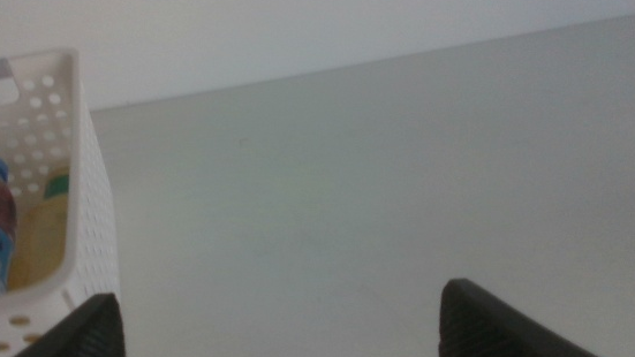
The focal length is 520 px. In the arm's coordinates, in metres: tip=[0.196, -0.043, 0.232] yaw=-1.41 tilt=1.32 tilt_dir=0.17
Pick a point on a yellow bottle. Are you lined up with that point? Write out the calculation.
Yellow bottle: at (38, 236)
Going straight down, the gripper lands: below the picture
Offset right in the picture ≈ -0.188 m
Offset up in the picture ≈ 0.224 m
Picture right, in the arm's axes = (cos(yaw), sin(yaw)) = (cos(-1.41), sin(-1.41)) = (0.160, -0.987)
Picture up, in the arm's axes = (-sin(yaw), cos(yaw)) = (0.987, 0.160)
Move = offset right * picture right + offset up * picture up = -0.188 * (0.160, -0.987) + 0.224 * (0.987, 0.160) = (0.191, 0.221) m
Goal = tip + move = (0.196, -0.043) + (0.191, 0.221) = (0.387, 0.178) m
Length of the move = sqrt(0.191^2 + 0.221^2) = 0.292 m
Lined up (within 0.02 m)? 0.292 >= 0.02, so no
